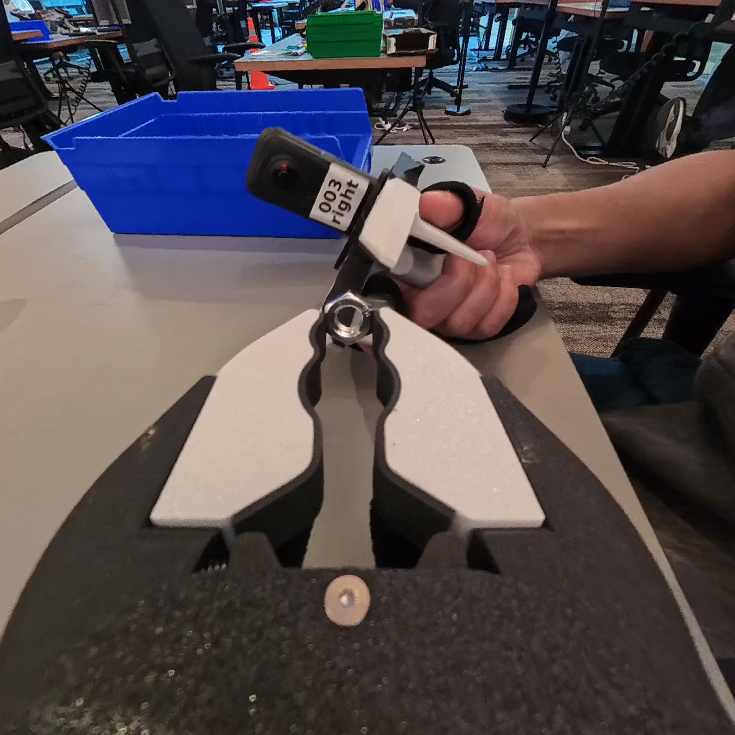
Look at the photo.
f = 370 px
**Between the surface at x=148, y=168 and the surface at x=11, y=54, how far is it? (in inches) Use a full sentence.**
The distance from the surface at x=11, y=54 to the surface at x=148, y=168 is 120.1 in.

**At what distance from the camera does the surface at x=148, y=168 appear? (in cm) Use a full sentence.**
The surface at x=148, y=168 lies at roughly 33.2 cm from the camera.

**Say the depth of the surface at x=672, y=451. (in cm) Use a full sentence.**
The surface at x=672, y=451 is at a depth of 25.0 cm.

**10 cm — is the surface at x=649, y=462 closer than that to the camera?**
No.

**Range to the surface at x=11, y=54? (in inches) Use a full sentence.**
The surface at x=11, y=54 appears at a camera distance of 78.9 in.

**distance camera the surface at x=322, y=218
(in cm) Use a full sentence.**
Seen from the camera, the surface at x=322, y=218 lies at a depth of 25.9 cm.

